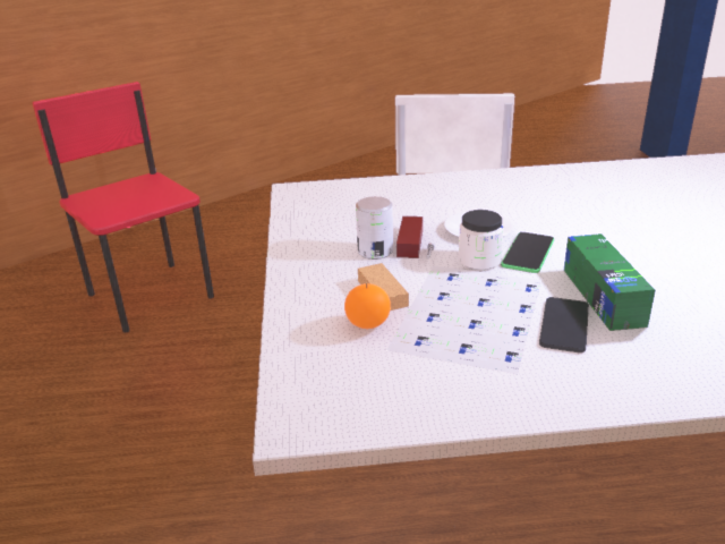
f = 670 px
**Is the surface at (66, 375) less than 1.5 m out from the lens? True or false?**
False

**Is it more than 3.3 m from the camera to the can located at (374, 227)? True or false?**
False

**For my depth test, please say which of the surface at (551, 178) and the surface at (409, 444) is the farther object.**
surface at (551, 178)

